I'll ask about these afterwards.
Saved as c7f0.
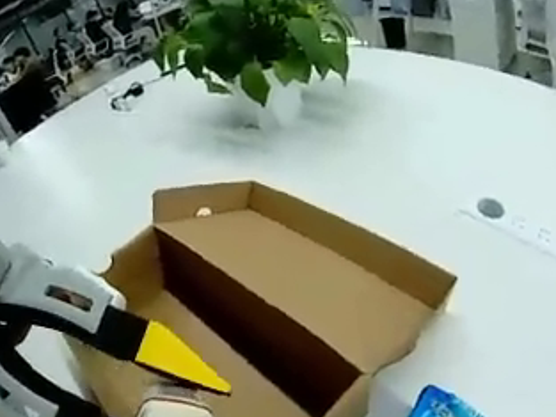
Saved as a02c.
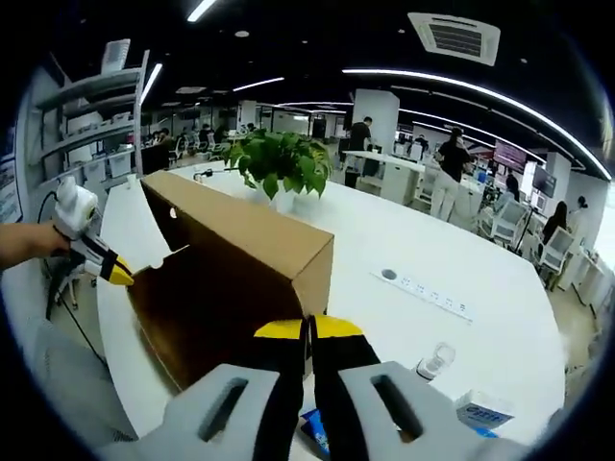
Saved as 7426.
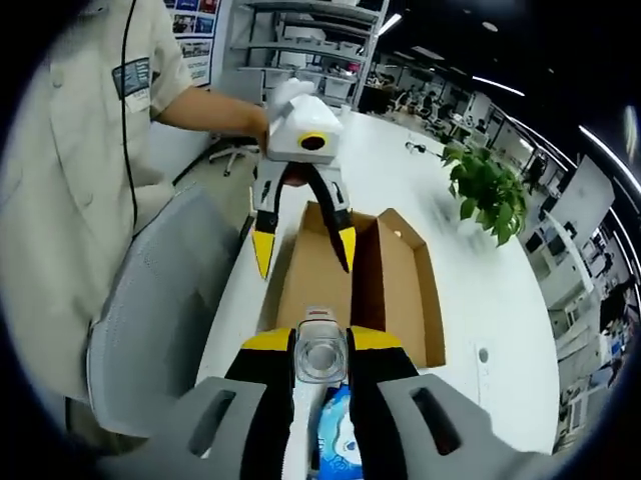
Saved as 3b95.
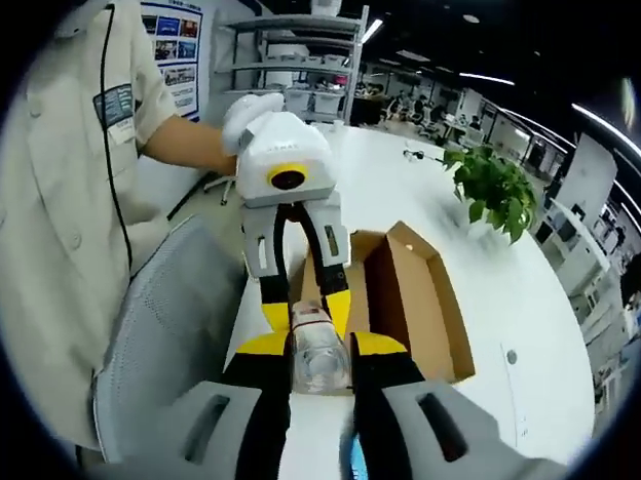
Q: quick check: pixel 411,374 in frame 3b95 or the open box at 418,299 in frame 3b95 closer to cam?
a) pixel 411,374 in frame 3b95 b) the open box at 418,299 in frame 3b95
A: a
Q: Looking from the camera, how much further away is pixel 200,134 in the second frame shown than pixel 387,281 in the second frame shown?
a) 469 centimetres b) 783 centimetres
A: a
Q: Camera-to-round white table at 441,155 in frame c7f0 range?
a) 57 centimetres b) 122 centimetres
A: a
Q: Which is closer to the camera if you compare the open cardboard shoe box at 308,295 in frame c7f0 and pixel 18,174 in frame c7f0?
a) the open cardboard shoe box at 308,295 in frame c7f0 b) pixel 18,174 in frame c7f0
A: a
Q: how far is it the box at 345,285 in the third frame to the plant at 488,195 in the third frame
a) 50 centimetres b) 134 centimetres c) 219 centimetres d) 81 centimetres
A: a
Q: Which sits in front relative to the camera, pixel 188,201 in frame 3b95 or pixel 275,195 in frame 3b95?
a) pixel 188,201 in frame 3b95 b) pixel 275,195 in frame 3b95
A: b
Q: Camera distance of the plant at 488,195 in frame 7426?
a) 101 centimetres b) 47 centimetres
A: b
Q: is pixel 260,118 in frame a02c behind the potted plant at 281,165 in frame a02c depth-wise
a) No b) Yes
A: b
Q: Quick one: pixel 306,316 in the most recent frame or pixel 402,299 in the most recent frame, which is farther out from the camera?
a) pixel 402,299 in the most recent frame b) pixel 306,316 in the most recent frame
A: a
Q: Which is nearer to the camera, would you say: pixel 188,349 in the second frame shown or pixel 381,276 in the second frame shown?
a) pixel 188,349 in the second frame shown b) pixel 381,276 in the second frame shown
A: a
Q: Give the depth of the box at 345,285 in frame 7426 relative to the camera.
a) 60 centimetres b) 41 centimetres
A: b
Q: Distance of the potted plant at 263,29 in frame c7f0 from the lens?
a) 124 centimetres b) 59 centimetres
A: b
